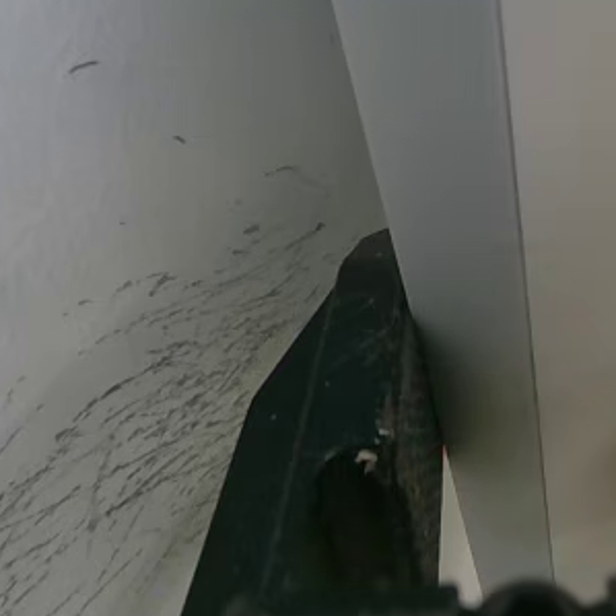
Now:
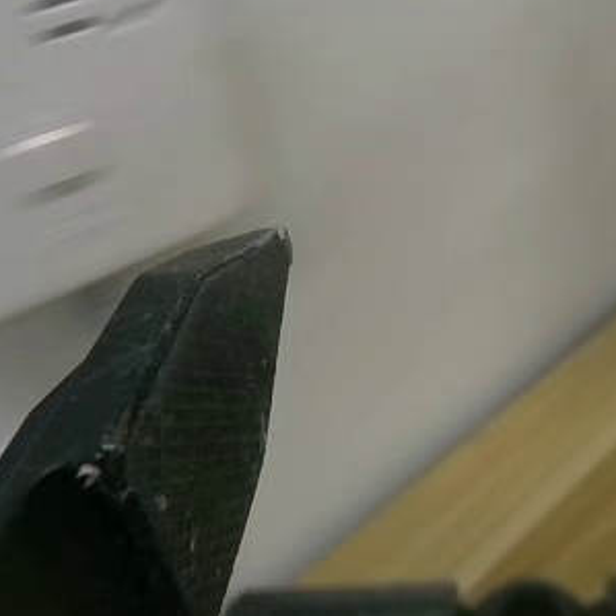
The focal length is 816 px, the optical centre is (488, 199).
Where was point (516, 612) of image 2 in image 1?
on the gripper
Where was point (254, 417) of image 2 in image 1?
on the gripper
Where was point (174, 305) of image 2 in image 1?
on the gripper
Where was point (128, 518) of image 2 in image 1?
on the gripper
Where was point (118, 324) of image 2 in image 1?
on the gripper
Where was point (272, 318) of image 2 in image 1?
on the gripper
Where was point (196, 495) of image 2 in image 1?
on the gripper
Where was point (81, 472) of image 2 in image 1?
on the gripper
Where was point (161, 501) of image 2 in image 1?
on the gripper
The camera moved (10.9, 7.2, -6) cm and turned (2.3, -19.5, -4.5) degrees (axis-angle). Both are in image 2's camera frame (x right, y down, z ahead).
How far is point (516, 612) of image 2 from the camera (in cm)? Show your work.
Match in image 1: it moves with the camera, so can't triangulate
Depth by eye ≈ 5.8 cm
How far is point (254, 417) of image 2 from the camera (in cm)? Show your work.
Match in image 1: it moves with the camera, so can't triangulate
Depth by eye ≈ 8.8 cm
